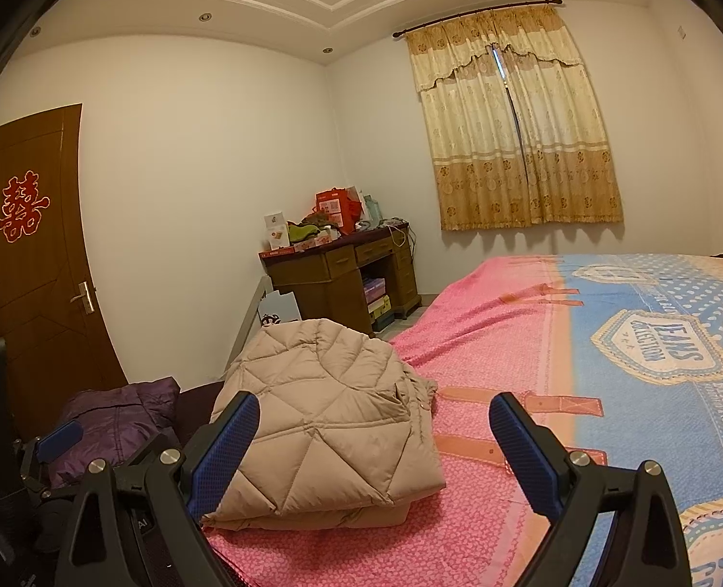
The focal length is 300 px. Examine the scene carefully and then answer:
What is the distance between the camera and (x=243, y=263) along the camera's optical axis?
178.1 cm

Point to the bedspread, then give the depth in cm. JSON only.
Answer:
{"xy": [491, 326], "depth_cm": 60.4}

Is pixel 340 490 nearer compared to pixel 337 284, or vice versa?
pixel 340 490

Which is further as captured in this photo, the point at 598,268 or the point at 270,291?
the point at 270,291

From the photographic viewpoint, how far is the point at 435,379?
0.452 meters

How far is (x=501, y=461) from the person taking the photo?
25.7 cm

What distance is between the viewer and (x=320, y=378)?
31.1cm

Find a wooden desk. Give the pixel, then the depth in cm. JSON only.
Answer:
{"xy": [346, 273], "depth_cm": 181.8}

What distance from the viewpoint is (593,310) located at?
1.859 ft

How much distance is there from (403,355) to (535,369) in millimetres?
255

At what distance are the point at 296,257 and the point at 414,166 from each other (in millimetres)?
1262

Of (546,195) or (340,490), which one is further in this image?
(546,195)

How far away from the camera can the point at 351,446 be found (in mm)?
227

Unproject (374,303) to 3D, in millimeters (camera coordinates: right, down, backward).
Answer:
(96, 73, -2151)

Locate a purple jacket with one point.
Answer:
[114, 418]

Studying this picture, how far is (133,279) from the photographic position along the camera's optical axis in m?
1.195

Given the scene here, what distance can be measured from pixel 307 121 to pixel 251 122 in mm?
589

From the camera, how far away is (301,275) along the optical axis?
5.843ft

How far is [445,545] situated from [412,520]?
1.72 inches

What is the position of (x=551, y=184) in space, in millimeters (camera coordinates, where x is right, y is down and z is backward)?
(1307, -779, -1668)
